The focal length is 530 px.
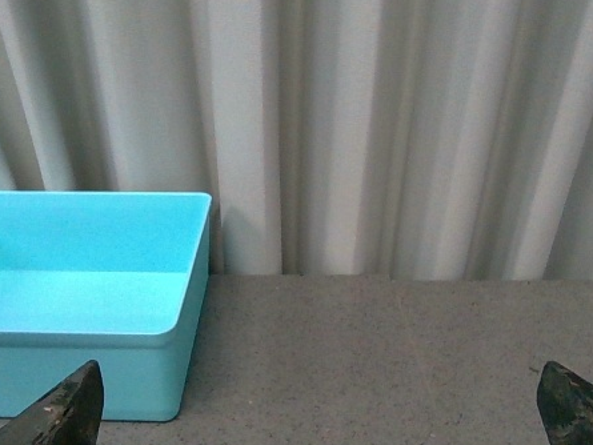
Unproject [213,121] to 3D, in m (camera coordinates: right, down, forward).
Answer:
(-0.086, -0.104, 0.555)

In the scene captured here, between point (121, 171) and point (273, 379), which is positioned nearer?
point (273, 379)

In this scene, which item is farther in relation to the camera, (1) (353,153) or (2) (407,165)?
(2) (407,165)

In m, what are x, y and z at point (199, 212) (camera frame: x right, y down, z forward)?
(-0.107, -0.011, 0.582)

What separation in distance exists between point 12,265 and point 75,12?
293mm

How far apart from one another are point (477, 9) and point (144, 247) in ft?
1.371

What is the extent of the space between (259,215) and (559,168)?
1.066 feet

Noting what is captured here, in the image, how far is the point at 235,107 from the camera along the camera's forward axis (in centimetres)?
53.8

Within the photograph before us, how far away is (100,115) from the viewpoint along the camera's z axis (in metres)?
0.564

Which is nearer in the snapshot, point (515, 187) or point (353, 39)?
point (353, 39)

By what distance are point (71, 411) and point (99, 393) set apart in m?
0.015

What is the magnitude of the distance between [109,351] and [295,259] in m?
0.312

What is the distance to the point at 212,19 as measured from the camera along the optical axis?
19.83 inches

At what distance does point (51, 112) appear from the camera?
54.4 cm

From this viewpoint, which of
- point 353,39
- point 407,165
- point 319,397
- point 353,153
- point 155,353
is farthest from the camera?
point 407,165

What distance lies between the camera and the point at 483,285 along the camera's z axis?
619mm

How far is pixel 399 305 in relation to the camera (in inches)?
22.71

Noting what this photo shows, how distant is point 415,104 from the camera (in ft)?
1.906

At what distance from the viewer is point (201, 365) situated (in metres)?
0.480

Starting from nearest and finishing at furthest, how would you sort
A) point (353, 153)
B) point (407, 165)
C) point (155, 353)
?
point (155, 353), point (353, 153), point (407, 165)

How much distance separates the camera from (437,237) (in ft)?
2.042

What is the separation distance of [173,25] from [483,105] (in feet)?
1.042

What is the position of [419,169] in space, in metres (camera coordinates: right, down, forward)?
(0.137, -0.058, 0.608)
